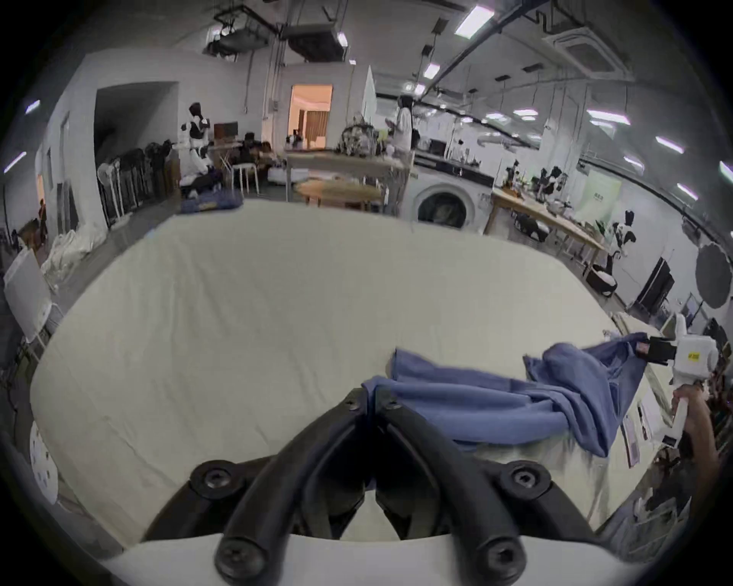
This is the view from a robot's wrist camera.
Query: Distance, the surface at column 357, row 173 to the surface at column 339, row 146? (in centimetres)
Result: My estimate is 29.1 cm.
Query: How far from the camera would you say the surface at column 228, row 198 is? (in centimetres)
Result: Around 73.3 cm.
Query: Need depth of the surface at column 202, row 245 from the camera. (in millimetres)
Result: It's roughly 499 mm from the lens.
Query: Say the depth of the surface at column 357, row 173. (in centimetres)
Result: Roughly 132.9 cm.
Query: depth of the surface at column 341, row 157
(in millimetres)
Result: 1230 mm.
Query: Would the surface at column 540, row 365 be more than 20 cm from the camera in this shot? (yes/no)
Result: Yes
